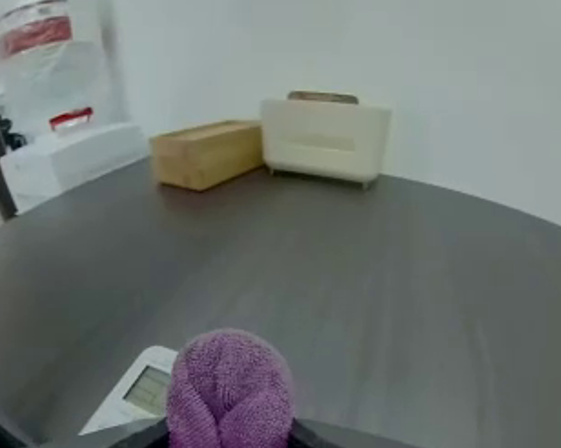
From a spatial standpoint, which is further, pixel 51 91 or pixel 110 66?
pixel 110 66

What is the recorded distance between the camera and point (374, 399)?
14.4 cm

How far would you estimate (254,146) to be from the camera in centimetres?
52.7

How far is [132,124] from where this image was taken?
0.658 meters

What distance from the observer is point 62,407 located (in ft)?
0.362

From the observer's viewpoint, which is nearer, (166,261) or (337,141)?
(166,261)

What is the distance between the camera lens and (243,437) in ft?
0.238

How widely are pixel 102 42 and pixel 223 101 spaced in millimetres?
348

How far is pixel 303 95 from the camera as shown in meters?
0.442

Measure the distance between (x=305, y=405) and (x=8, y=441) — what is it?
0.166 metres

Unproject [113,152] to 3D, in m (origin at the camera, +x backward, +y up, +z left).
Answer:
(-0.601, 0.193, 0.395)

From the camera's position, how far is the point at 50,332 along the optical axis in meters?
0.161

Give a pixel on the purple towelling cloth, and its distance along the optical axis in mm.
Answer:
(228, 443), 72 mm

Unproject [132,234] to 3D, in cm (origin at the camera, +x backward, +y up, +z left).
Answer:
(-31.0, -0.7, 18.2)

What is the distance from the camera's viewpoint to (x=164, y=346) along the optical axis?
166 mm

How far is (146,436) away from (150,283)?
7.06 inches

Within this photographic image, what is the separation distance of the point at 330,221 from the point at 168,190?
0.895 ft

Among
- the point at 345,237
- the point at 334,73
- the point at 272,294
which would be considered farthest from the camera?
the point at 334,73
